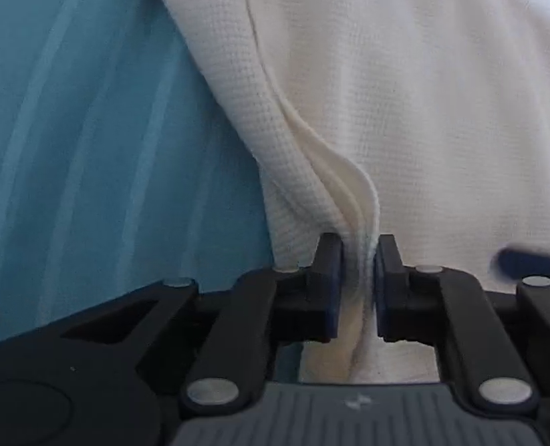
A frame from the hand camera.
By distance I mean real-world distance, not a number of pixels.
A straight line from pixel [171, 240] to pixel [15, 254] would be 54 millimeters long.
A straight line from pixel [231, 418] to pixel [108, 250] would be 106 millimeters long.
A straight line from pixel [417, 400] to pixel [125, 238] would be 120 millimeters long.
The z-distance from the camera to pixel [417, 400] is 65 millimeters.
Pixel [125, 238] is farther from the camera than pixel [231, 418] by 96 millimeters.
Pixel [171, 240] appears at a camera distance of 168 millimeters.
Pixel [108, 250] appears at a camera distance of 158 millimeters.
